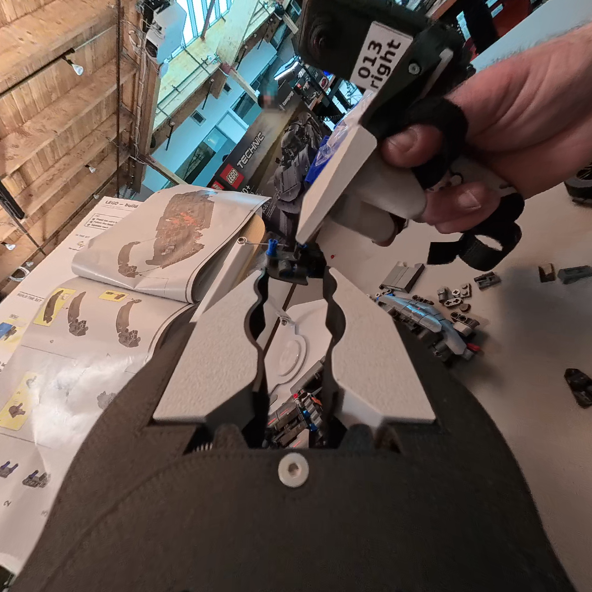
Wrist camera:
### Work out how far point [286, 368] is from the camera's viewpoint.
39.2 cm

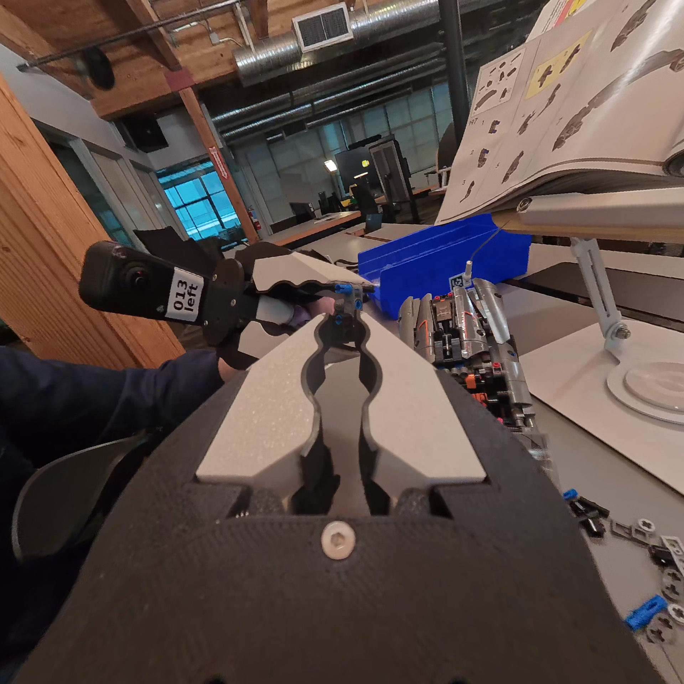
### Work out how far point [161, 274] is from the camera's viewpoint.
20.8 cm

